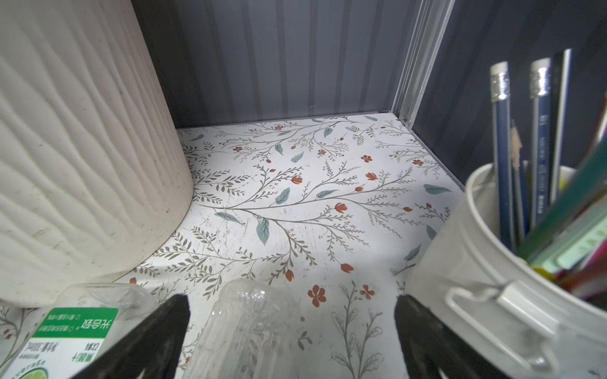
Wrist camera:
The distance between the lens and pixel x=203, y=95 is 43 cm.
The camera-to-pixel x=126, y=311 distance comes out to 16 cm.
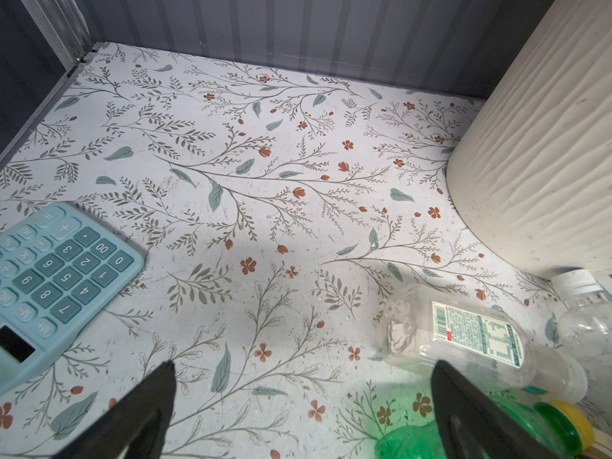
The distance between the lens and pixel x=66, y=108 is 33 cm.
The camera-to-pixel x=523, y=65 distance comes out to 24 cm.
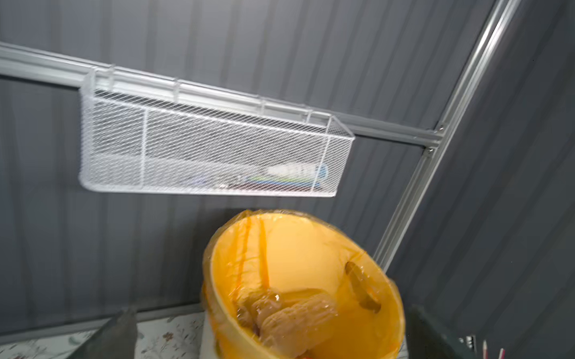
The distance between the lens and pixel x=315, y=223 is 49 cm.
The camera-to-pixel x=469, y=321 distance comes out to 69 cm.
